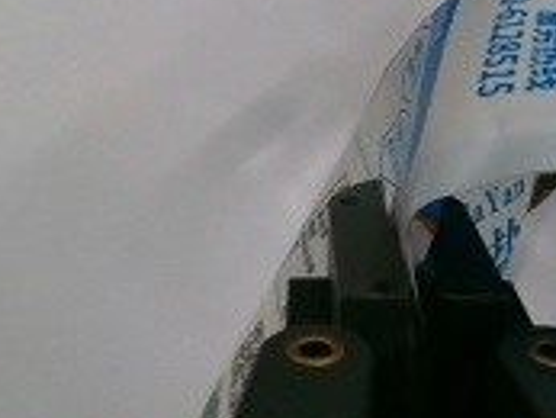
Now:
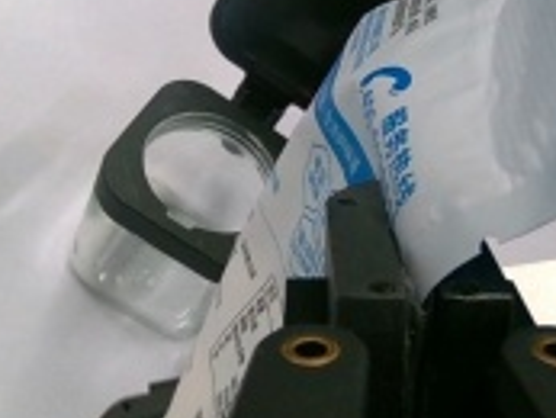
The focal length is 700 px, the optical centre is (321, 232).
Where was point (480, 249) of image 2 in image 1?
on the gripper
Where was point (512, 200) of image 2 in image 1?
moved
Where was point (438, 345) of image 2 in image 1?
on the gripper
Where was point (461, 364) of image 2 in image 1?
on the gripper
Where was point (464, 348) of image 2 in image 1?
on the gripper
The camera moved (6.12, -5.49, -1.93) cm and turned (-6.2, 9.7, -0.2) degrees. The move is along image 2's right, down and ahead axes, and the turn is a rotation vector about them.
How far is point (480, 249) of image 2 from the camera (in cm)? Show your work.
Match in image 1: it moves with the camera, so can't triangulate
Estimated depth ≈ 9.1 cm
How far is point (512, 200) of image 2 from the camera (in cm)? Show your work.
Match in image 1: it moved, so can't triangulate
Estimated depth ≈ 9.0 cm
